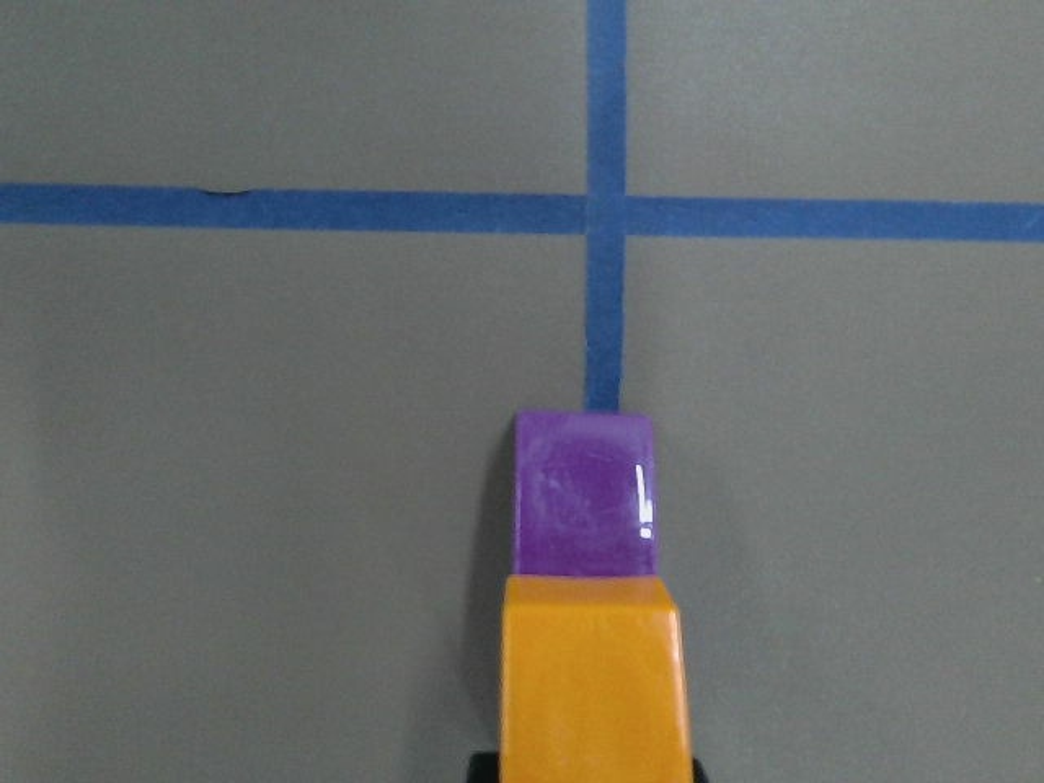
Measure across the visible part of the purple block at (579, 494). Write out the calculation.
True span ~ 3.1 cm
Endpoints: (516, 494), (654, 494)
Span in the image = 654 - 516 = 138 px
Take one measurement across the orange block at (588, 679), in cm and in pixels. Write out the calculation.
True span ~ 3.2 cm
Endpoints: (503, 679), (684, 679)
Span in the image = 684 - 503 = 181 px
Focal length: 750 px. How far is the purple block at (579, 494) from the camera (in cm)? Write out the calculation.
Depth = focal length * true span / span in the image = 750 * 3.1 / 138 = 16.8 cm
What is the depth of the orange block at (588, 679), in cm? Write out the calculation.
Depth = focal length * true span / span in the image = 750 * 3.2 / 181 = 13.3 cm
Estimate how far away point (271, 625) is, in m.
0.19
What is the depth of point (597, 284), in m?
0.19
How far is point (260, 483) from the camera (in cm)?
19.3
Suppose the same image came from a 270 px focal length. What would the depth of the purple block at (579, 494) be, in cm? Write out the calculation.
Depth = focal length * true span / span in the image = 270 * 3.1 / 138 = 6.1 cm
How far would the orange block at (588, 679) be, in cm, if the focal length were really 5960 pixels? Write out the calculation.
Depth = focal length * true span / span in the image = 5960 * 3.2 / 181 = 105.4 cm
